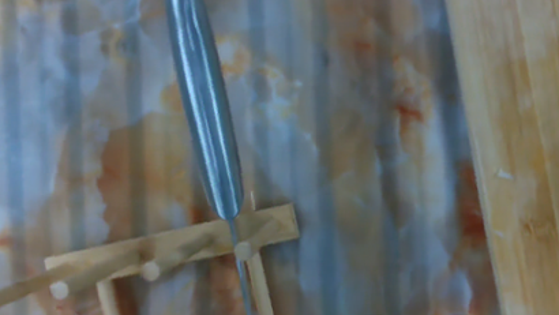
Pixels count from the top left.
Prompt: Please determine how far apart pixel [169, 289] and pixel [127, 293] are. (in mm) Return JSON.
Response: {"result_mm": 27}

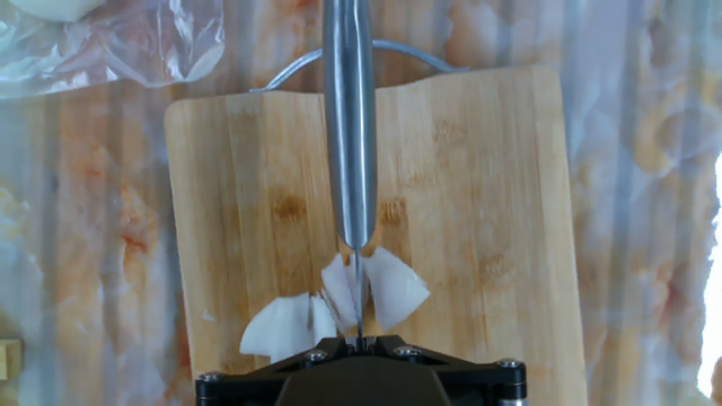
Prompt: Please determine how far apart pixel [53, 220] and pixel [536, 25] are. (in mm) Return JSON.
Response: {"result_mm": 323}

